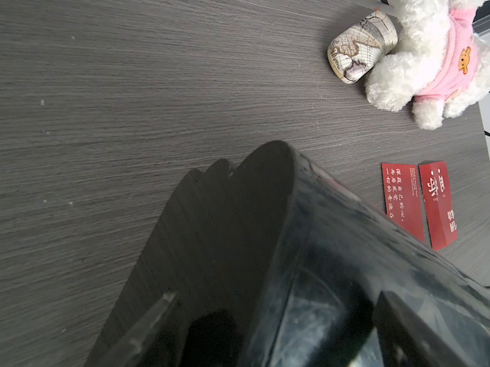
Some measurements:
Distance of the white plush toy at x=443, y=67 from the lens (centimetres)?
around 41.6 centimetres

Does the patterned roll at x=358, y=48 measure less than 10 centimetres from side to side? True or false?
true

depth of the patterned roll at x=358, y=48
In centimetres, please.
around 36.9 centimetres

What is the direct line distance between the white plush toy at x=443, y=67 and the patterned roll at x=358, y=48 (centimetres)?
around 15.5 centimetres

